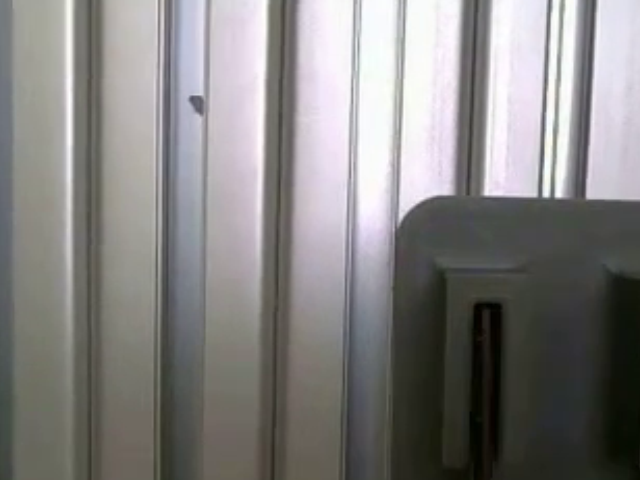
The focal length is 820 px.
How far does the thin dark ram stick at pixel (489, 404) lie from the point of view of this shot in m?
0.156m.
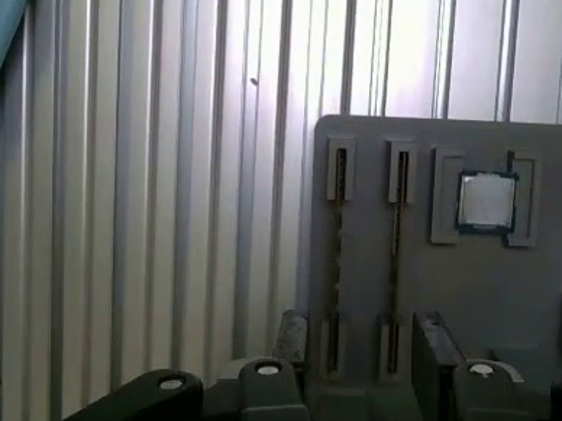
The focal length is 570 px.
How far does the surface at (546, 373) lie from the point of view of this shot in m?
0.358m.
